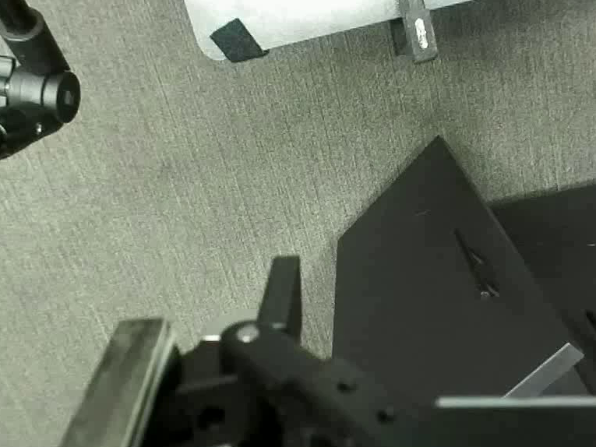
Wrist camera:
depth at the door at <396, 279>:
890 millimeters
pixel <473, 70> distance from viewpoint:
1163 millimeters
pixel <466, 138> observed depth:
1218 millimeters
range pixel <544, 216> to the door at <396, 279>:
429 millimeters
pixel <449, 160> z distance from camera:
998 millimeters
